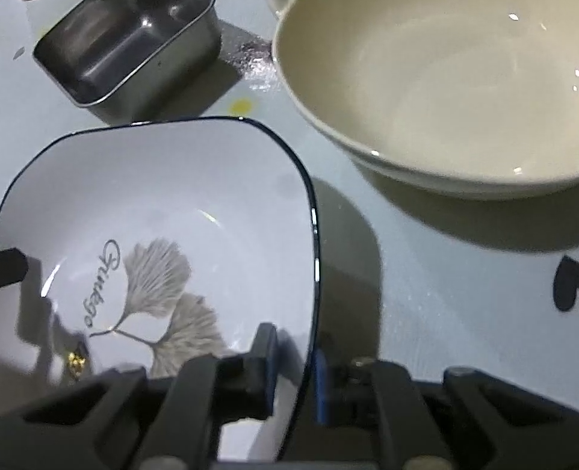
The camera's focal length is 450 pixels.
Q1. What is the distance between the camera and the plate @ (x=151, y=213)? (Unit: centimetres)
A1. 20

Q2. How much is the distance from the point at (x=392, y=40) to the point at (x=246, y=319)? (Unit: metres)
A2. 0.18

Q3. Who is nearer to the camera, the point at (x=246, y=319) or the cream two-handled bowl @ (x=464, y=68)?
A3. point at (x=246, y=319)

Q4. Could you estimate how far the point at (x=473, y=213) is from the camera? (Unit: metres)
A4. 0.19

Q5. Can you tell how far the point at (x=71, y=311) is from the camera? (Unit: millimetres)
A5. 196

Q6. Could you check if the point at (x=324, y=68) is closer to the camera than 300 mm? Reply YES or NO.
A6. YES.

